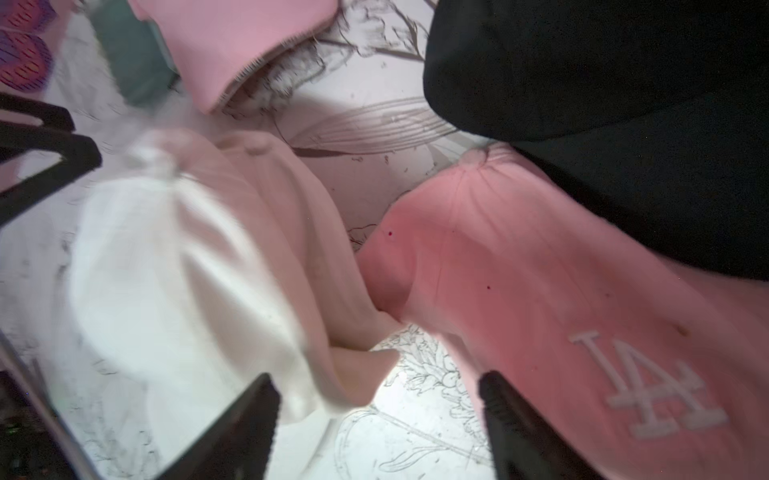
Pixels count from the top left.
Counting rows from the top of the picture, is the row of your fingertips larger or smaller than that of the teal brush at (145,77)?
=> larger
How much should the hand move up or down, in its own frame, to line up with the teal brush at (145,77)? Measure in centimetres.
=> 10.0 up
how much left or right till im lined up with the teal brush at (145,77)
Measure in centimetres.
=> 23.7 to the left
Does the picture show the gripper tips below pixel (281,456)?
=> no
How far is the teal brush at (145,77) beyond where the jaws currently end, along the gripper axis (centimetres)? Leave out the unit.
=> 24.5
